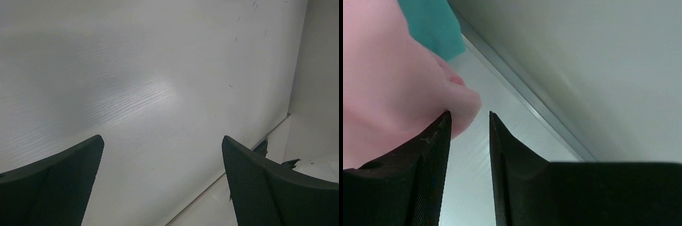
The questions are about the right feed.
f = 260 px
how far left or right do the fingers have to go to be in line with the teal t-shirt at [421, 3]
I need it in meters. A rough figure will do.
Left: 0.03 metres.

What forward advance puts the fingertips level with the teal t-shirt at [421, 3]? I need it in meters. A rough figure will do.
0.06 metres.

